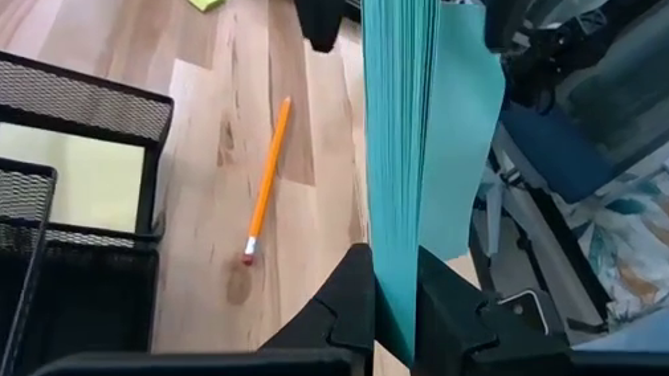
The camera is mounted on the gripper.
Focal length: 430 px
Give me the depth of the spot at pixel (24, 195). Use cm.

18.1 cm

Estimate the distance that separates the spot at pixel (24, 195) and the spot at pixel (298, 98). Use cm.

29.3 cm

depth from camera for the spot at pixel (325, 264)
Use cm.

34.2 cm

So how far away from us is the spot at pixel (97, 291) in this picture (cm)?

24.4 cm

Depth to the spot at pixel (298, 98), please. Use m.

0.443 m

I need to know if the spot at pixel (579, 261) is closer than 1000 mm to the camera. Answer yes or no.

no

